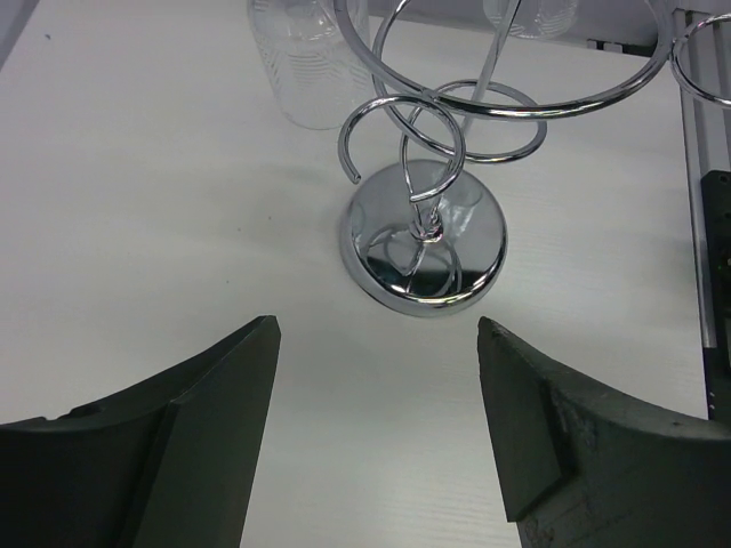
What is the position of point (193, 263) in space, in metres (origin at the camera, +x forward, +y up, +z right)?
(0.389, 0.010, -0.155)

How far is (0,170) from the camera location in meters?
0.413

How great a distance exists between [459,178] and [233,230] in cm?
21.0

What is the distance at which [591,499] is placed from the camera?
6.9cm

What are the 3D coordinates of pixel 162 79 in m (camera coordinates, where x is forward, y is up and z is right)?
(0.455, 0.201, -0.215)

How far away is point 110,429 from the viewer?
6.1cm

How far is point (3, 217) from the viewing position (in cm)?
39.8

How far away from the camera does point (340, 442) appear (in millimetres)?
345

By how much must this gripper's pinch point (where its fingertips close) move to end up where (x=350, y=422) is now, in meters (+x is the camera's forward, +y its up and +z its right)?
(0.201, -0.097, -0.018)

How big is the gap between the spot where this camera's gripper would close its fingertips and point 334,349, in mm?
226

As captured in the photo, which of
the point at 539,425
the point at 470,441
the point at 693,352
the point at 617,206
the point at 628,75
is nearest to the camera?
the point at 539,425

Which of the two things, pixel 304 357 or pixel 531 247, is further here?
pixel 531 247

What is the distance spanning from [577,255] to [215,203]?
335 mm

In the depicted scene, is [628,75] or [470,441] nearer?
[470,441]

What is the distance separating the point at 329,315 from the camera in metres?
0.378

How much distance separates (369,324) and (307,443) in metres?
0.106

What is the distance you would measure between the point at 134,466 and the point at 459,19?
55.3 cm

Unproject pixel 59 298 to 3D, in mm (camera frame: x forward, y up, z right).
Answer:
(375, -20, -264)

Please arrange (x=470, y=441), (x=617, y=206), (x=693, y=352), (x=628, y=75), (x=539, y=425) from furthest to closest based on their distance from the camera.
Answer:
(x=628, y=75) → (x=617, y=206) → (x=693, y=352) → (x=470, y=441) → (x=539, y=425)

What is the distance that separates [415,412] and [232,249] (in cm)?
21.0

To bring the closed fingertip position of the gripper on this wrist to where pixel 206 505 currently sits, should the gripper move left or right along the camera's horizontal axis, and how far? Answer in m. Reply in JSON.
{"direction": "left", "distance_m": 0.035}

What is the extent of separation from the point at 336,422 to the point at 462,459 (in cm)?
10.1

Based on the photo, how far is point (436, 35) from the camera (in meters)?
0.487

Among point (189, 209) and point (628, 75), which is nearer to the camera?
point (189, 209)

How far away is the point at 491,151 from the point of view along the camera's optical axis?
43.9 centimetres

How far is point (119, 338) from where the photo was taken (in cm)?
36.5

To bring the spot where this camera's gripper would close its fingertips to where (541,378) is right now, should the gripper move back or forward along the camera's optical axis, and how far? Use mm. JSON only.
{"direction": "back", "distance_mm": 55}
